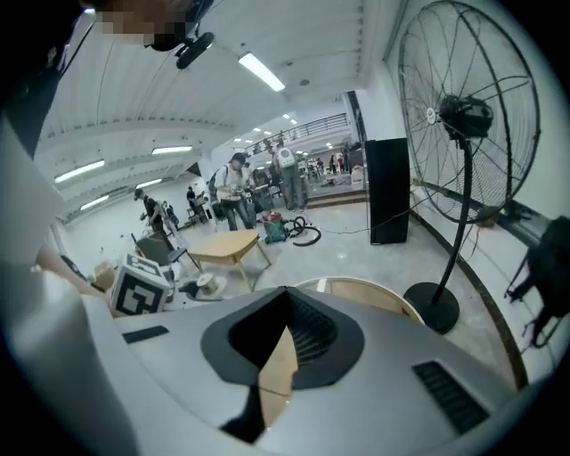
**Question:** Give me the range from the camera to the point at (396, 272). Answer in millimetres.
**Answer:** It's about 982 millimetres away.

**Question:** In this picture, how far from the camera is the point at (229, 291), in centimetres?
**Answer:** Roughly 132.6 centimetres from the viewpoint.

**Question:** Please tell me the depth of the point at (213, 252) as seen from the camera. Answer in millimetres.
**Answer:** The depth is 1229 millimetres.

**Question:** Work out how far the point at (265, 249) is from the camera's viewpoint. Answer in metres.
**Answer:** Looks like 1.989 metres.

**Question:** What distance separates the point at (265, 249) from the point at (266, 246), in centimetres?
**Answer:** Estimated: 10.0 centimetres.

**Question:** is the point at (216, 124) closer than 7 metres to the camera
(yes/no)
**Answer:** Yes

